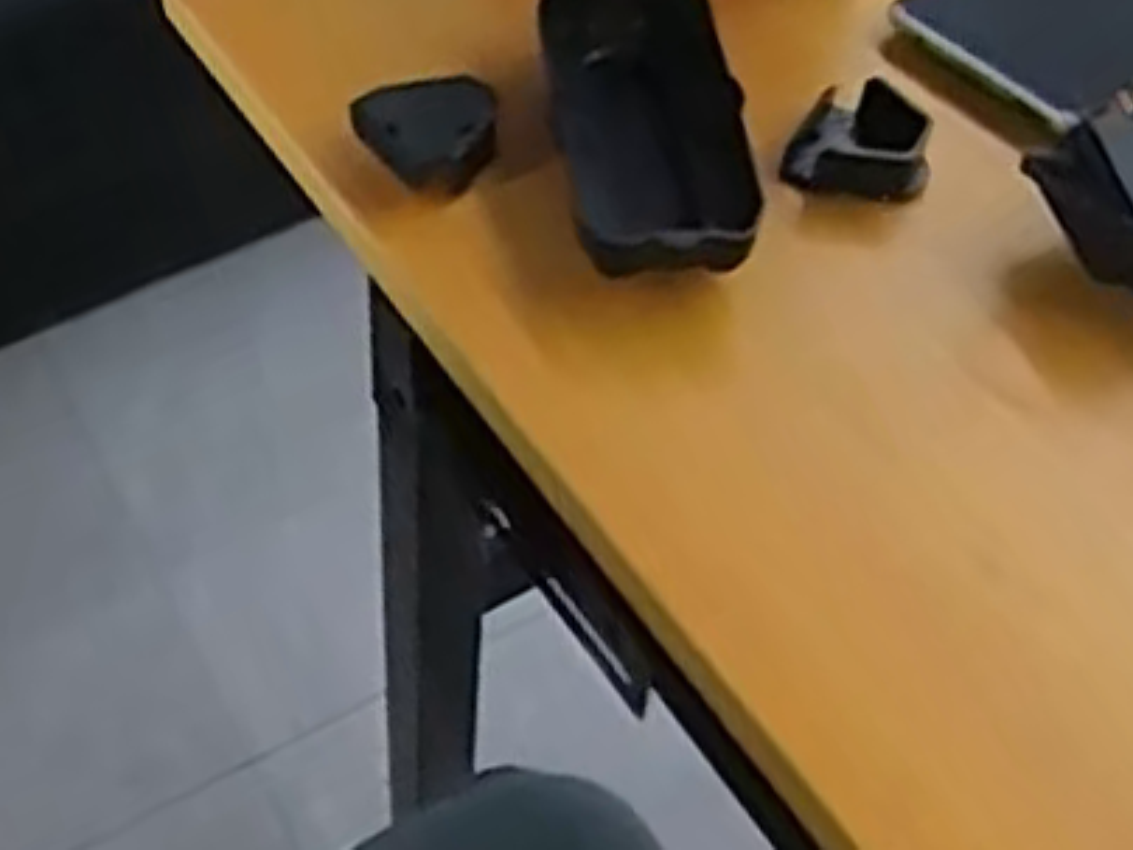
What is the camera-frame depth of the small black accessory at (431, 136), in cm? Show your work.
Edges: (351, 126), (497, 126)
Physical span across the view ≈ 4.3 cm
Span in pixels = 497 - 351 = 146 px
Focal length ≈ 1630 px
Distance = focal length × physical span / span in pixels = 1630 × 4.3 / 146 = 48.0 cm
